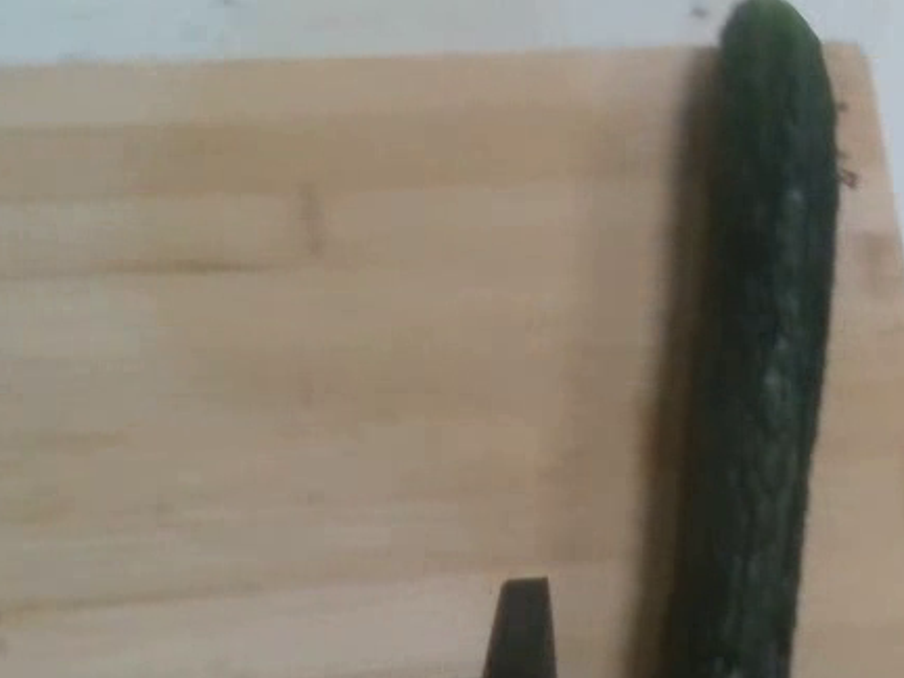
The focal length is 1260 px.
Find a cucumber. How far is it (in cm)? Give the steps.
Pixel: (771, 373)
Edge pixels: (691, 395), (818, 409)
Size in pixels = sqrt((818 - 691)^2 + (409 - 395)^2) = 128 px
Actual size ≈ 3.5 cm
Depth = focal length * actual size / size in pixels = 1260 * 3.5 / 128 = 34.5 cm
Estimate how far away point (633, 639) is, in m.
0.346
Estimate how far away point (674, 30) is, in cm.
41.4
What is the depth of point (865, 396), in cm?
37.5
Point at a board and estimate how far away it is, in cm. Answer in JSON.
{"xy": [298, 308], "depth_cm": 36.4}
